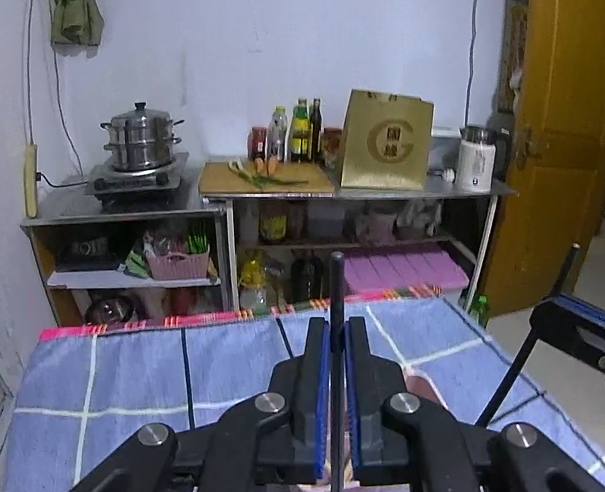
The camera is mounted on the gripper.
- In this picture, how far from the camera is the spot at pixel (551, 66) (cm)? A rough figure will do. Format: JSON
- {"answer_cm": 119}
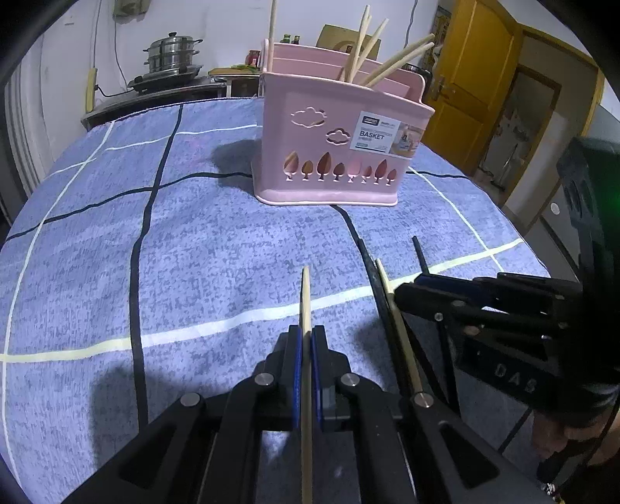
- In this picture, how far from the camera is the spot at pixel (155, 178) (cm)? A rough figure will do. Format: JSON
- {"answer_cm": 20}
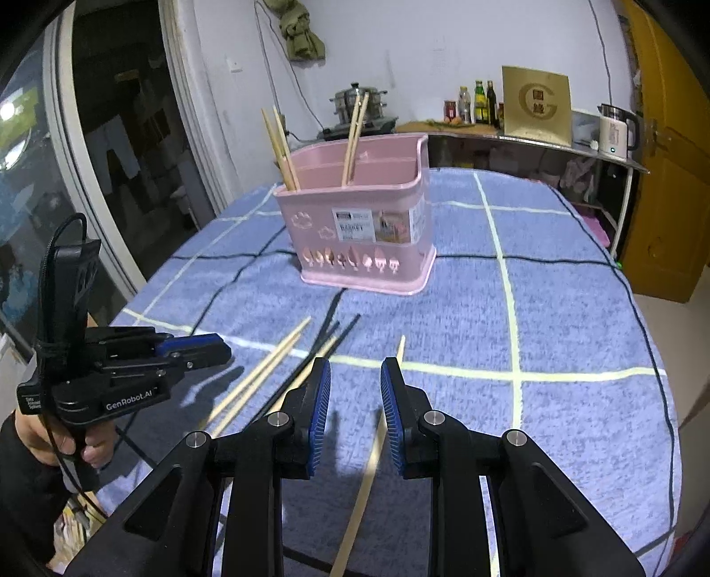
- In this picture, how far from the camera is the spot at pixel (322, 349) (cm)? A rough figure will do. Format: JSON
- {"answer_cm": 23}
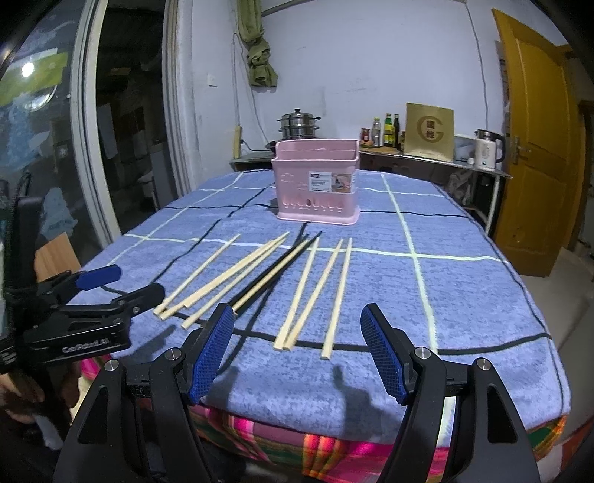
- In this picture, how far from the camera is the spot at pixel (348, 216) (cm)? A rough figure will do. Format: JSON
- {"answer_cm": 38}
